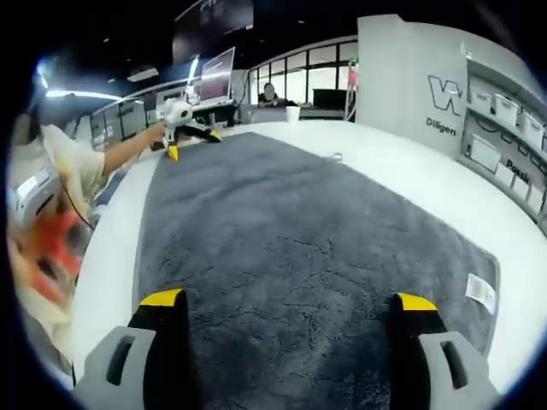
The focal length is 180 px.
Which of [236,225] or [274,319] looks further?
[236,225]

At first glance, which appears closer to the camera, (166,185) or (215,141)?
(166,185)

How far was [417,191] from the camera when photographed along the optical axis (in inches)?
9.90

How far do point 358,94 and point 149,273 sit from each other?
122.22 inches

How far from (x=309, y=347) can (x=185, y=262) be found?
0.380ft

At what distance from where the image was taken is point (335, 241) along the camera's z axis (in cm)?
15.5

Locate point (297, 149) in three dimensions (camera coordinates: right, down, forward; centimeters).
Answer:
(3.3, -14.5, 39.1)

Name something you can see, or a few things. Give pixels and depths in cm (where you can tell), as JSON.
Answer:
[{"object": "towel", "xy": [291, 213], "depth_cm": 18.9}, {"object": "monitor", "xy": [218, 73], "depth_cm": 58.9}, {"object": "white cup", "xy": [293, 113], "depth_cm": 80.6}, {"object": "white label", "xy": [481, 292]}]

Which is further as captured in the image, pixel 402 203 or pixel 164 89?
pixel 164 89

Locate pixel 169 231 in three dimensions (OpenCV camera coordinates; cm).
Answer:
(-12.0, 2.0, 16.4)

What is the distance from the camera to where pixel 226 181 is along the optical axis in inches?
10.08

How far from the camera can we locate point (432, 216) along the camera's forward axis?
7.16 inches

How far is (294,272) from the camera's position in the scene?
129 millimetres

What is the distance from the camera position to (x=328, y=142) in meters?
0.485

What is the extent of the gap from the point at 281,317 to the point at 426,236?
0.562 ft

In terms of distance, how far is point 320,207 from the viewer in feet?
0.652

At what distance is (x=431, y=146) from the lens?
1706mm

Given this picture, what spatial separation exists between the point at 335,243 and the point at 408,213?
0.119 metres
